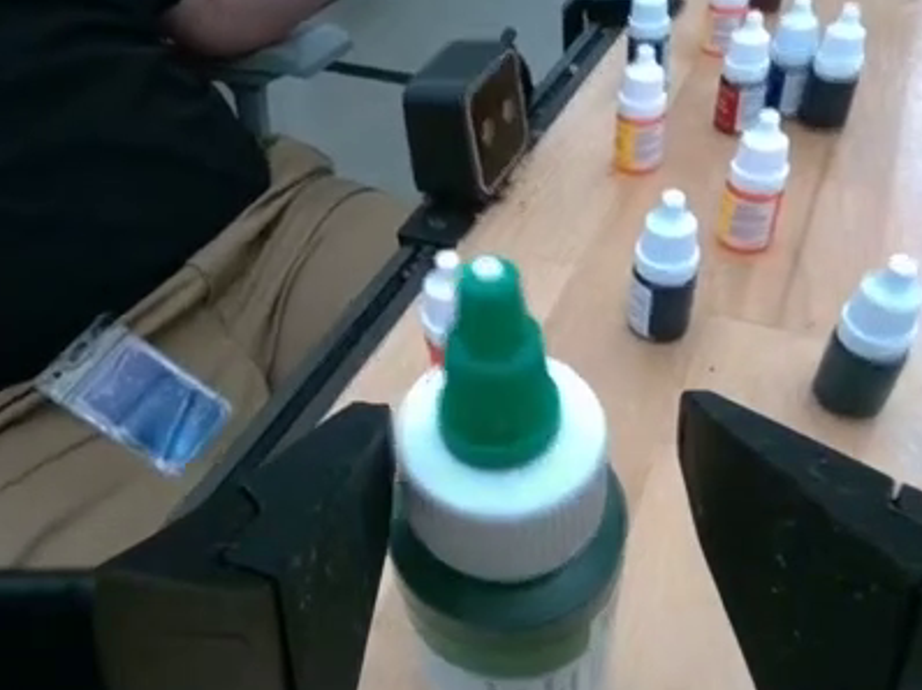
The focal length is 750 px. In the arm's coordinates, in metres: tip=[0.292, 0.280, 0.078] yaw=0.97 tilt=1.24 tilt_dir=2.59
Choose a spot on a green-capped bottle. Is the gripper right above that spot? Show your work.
Green-capped bottle: at (499, 496)
Where the gripper would land: (561, 674)
Gap right in the picture ~ -0.006 m
Gap up in the picture ~ -0.020 m, ignoring height (the point only appears above the landing spot because of the viewpoint)
Picture right, in the arm's axes = (cos(yaw), sin(yaw)) = (cos(0.97), sin(0.97)) = (0.565, 0.825)
Picture up, in the arm's axes = (-sin(yaw), cos(yaw)) = (-0.825, 0.565)
Move = gap right * picture right + gap up * picture up = -0.006 * (0.565, 0.825) + (-0.020) * (-0.825, 0.565) = (0.013, -0.016) m
New position = tip + move = (0.292, 0.280) + (0.013, -0.016) = (0.305, 0.264) m
Distance to move = sqrt(0.013**2 + (-0.016)**2) = 0.021 m
Lined up (within 0.02 m)? 0.021 >= 0.02, so no
